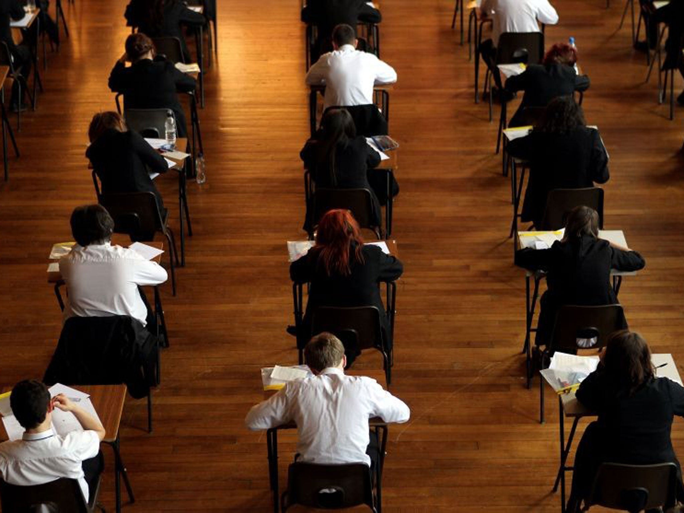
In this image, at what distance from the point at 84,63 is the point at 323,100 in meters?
2.55

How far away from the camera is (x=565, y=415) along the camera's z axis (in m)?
5.42

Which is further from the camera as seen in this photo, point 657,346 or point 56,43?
point 56,43

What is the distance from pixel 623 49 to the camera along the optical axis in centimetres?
1084

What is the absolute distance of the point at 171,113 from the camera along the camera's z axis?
307 inches

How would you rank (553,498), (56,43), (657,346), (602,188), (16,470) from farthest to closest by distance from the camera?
(56,43)
(602,188)
(657,346)
(553,498)
(16,470)

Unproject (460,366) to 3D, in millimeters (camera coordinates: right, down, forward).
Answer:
(723, 673, 6531)

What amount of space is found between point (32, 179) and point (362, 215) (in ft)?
10.7

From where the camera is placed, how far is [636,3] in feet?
39.2

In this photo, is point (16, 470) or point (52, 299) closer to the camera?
point (16, 470)

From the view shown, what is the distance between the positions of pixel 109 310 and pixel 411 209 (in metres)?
3.20

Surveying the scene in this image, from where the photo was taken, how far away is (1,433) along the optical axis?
4770 mm

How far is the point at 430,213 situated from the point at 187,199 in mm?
1905

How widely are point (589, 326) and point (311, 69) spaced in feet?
11.2

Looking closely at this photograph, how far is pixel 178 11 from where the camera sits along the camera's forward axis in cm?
934

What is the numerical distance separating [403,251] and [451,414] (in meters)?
1.84

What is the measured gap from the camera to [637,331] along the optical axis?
6.80 meters

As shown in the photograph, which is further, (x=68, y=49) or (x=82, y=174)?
(x=68, y=49)

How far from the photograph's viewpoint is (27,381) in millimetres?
4348

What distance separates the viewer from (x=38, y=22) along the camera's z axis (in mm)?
10125

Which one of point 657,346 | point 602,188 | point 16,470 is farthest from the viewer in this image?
point 602,188

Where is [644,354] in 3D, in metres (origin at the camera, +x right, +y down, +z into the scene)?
(1.29, 0.42, 4.59)

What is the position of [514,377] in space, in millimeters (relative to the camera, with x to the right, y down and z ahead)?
(1033, 727, 6434)
